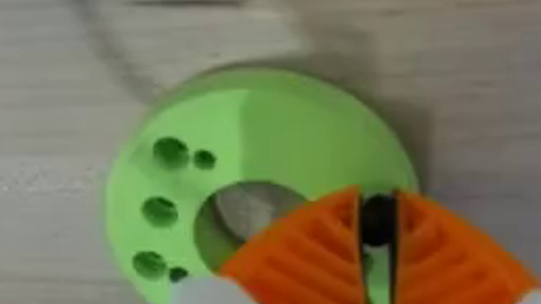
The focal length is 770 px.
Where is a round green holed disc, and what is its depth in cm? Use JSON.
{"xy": [254, 122], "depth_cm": 21.1}
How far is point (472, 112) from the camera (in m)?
0.21
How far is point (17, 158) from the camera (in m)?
0.23
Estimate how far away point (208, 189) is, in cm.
21.6
